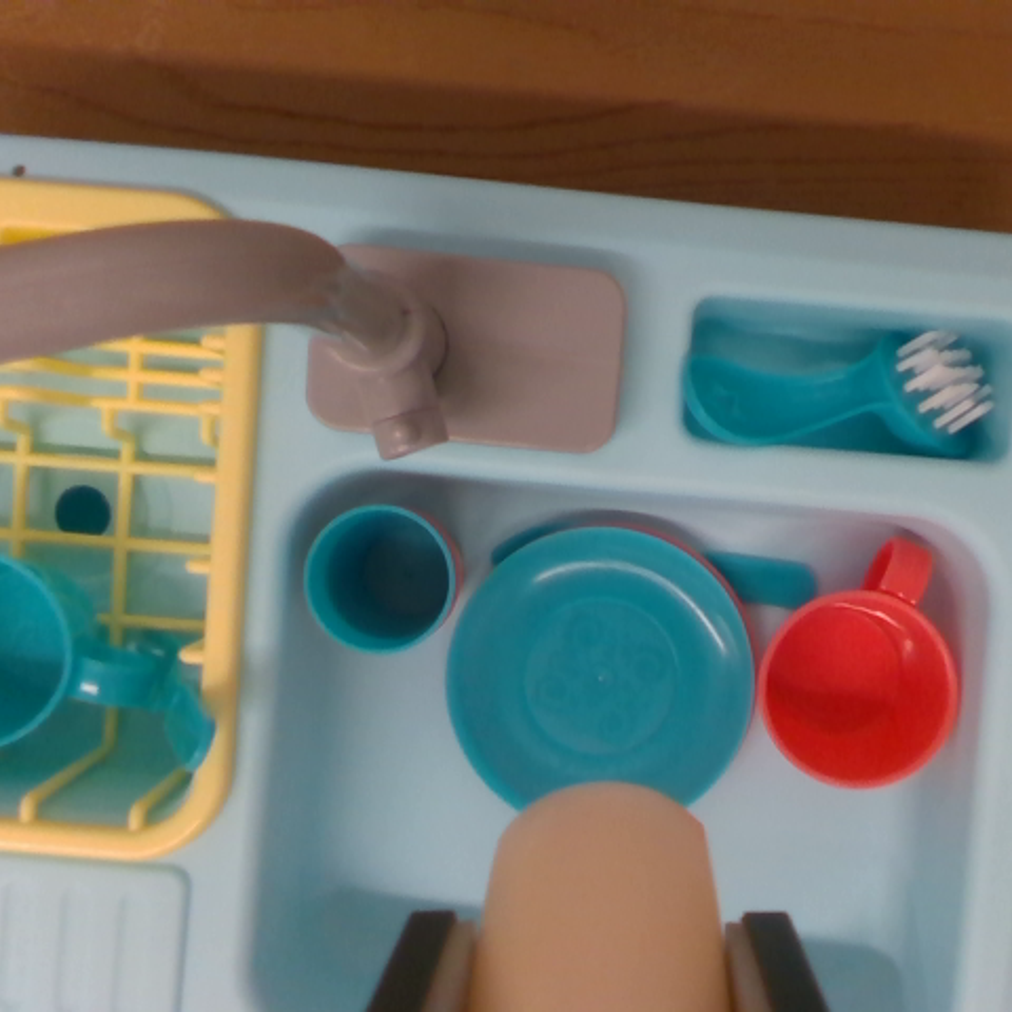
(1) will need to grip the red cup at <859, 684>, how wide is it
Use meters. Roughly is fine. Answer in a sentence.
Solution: Side to side, the width of the red cup at <859, 684> is about 0.05 m.
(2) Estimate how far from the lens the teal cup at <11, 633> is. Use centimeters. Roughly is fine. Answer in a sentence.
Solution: The distance from the camera to the teal cup at <11, 633> is 33 cm.
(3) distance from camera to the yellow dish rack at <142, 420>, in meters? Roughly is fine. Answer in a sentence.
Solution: The z-distance from the camera to the yellow dish rack at <142, 420> is 0.33 m.
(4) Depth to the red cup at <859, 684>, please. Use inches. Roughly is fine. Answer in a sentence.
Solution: The depth of the red cup at <859, 684> is 13 in.
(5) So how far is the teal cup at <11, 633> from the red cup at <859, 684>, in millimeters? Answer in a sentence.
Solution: From the teal cup at <11, 633> to the red cup at <859, 684> it is 216 mm.
